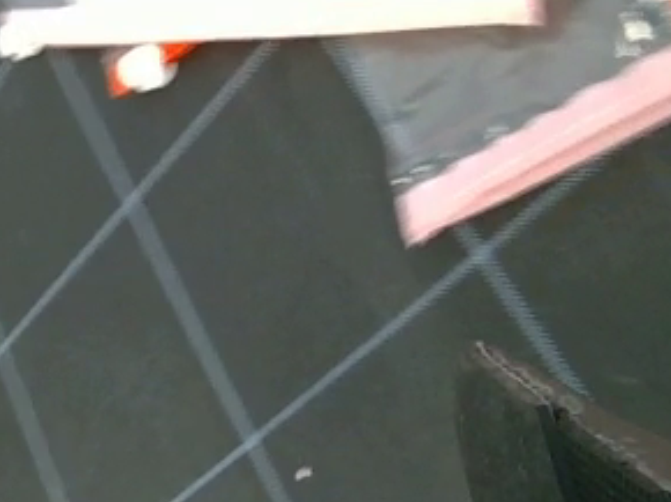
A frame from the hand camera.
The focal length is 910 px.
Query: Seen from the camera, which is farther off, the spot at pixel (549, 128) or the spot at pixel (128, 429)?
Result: spot at pixel (128, 429)
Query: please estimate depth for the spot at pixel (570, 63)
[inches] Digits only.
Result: 9.8
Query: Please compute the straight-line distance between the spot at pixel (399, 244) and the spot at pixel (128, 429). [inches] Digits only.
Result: 5.4
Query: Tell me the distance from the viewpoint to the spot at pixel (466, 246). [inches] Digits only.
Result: 10.6
